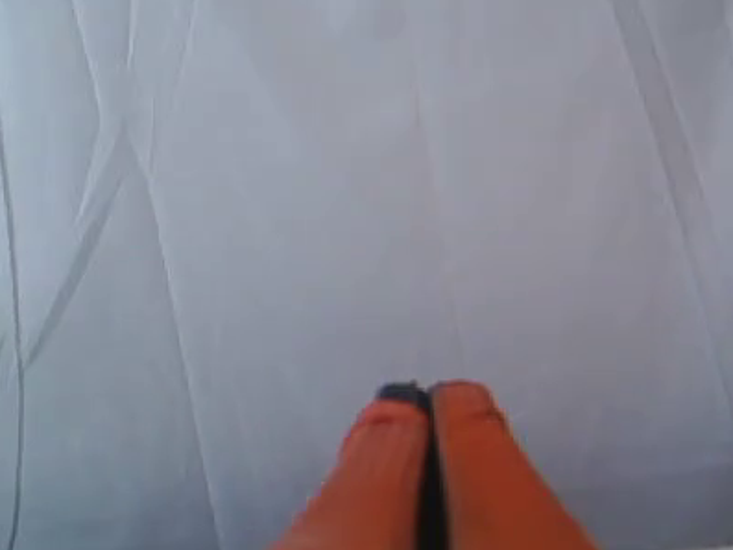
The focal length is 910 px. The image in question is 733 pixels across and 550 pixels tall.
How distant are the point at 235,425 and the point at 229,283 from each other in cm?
12.9

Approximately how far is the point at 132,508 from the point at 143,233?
251 mm

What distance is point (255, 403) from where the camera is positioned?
83.2 cm

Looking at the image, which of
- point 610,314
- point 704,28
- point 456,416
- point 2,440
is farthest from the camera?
point 2,440

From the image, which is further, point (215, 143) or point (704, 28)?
point (215, 143)

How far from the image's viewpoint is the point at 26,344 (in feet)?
2.784

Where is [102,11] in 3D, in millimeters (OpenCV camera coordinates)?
(-222, -223, 778)

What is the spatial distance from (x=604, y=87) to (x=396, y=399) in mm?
675

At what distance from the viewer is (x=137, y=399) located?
0.846 m

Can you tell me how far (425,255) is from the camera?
30.90 inches

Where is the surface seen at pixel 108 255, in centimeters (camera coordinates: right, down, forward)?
(-22.6, -1.8, 82.3)

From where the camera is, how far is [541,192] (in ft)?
2.493

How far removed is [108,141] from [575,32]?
1.342 ft

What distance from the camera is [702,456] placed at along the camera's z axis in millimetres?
782

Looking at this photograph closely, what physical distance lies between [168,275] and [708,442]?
490 millimetres

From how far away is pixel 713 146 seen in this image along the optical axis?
732 millimetres

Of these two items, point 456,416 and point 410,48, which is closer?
point 456,416

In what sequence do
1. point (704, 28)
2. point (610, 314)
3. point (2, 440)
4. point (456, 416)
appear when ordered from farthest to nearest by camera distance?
1. point (2, 440)
2. point (610, 314)
3. point (704, 28)
4. point (456, 416)

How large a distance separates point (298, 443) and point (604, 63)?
0.425m

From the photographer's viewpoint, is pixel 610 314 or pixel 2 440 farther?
pixel 2 440

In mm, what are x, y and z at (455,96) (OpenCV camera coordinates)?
(74, -150, 753)

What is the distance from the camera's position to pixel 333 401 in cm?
82.2

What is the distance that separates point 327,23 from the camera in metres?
0.755
